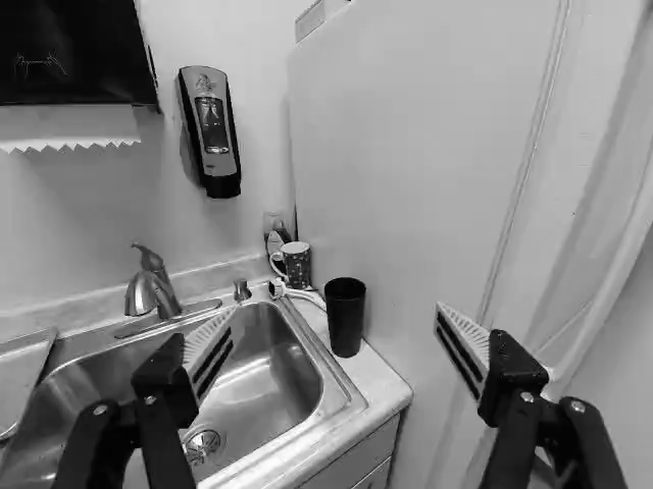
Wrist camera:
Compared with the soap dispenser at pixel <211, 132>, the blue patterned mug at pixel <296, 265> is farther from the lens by 17cm.
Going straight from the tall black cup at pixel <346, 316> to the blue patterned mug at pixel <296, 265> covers 31cm.
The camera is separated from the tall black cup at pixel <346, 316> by 49cm.
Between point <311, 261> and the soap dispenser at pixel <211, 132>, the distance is 43cm.
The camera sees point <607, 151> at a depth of 20cm.
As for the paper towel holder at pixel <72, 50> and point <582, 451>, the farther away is the paper towel holder at pixel <72, 50>.
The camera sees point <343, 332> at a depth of 51cm.
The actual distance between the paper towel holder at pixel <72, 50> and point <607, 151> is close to 68cm.
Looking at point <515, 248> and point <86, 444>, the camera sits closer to point <86, 444>.
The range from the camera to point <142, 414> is 10cm.
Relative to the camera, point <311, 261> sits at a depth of 78cm.
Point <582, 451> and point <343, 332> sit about 45cm from each other.
